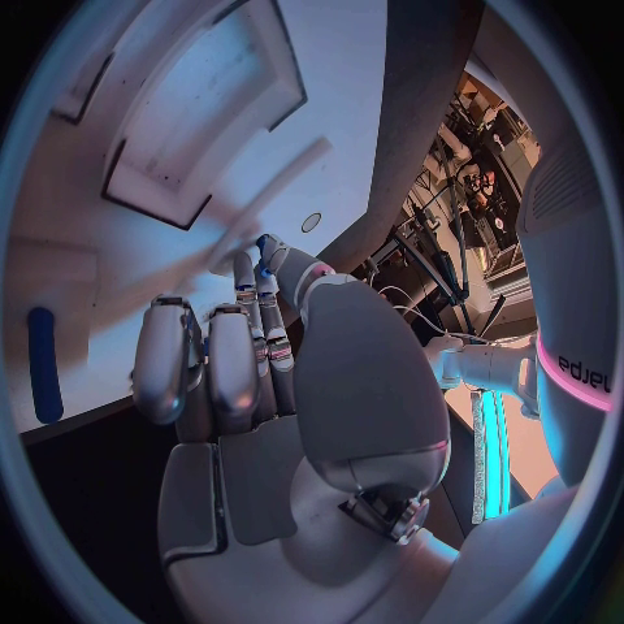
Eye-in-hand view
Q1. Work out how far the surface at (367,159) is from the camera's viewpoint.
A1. About 13.5 centimetres.

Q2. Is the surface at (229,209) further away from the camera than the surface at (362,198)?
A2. No.

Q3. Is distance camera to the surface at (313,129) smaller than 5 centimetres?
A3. No.

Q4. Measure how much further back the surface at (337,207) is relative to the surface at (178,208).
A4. About 11.9 centimetres.

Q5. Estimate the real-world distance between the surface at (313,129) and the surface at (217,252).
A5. About 9.1 centimetres.

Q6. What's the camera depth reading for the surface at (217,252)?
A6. About 11.3 centimetres.

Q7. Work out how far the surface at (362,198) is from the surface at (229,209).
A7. About 16.7 centimetres.

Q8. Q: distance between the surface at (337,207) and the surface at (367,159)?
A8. About 5.2 centimetres.

